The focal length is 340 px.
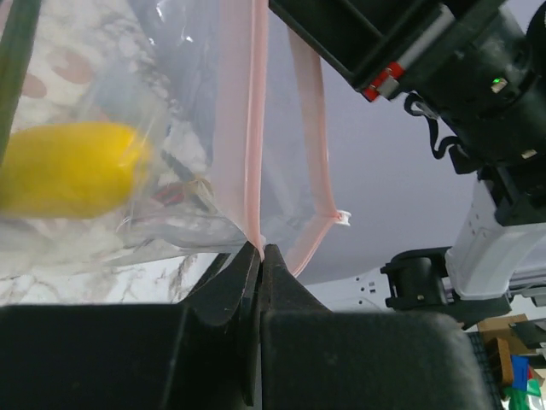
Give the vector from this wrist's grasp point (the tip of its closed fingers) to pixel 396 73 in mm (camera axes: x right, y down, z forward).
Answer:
(64, -83, 9)

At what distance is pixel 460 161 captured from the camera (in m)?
0.242

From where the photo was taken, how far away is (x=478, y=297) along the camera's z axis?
1.301 ft

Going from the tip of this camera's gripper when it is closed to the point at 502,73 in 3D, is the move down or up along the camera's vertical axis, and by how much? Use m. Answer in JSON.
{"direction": "up", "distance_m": 0.089}

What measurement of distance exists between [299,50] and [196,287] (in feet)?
1.704

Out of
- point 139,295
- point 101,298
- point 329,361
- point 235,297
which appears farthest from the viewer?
point 139,295

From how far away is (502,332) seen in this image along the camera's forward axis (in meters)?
2.188

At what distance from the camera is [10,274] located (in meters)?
0.362

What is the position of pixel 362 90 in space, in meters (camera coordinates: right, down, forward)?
(0.042, -0.058, 0.162)

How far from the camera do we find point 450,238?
2.496 ft

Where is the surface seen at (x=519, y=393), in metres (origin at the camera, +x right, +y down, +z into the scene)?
(1.540, 1.162, 2.090)

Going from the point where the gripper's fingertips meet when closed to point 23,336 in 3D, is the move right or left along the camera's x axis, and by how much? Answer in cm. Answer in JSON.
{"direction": "left", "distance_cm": 1.8}

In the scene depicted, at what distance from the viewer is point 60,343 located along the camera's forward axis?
0.032 m

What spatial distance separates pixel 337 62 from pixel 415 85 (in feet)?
0.132

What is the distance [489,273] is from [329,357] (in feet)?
1.314

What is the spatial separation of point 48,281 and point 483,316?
0.527 meters

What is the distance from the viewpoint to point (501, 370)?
7.001 ft

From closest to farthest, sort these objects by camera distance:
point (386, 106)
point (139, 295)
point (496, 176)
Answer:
point (496, 176) → point (139, 295) → point (386, 106)

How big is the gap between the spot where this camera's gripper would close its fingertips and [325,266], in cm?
74.6

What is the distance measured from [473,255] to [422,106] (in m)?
0.214

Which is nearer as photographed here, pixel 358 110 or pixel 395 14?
pixel 395 14

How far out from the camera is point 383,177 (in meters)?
0.706

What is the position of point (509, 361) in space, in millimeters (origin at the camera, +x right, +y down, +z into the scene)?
(1515, 984, 2134)

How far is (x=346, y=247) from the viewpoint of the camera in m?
0.824

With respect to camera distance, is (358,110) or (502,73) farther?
(358,110)

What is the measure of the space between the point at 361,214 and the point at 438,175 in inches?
7.15

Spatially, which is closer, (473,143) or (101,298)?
(473,143)
